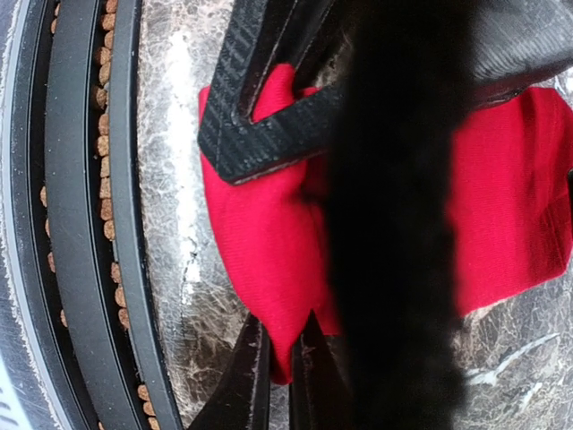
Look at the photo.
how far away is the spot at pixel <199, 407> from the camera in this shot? 3.9 in from the camera.
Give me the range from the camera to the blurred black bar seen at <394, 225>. Depth: 3.6 in.
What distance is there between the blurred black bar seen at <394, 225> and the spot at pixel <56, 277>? It's about 4.7 in.
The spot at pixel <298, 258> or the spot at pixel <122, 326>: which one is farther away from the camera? The spot at pixel <122, 326> is further.
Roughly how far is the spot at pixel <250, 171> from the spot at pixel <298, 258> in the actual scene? Close to 1.0 in.
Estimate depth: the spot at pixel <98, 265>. Estimated at 3.7 in.
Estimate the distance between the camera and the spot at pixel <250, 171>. Maybe 2.7 in.
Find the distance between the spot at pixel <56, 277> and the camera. It's 3.7 in away.
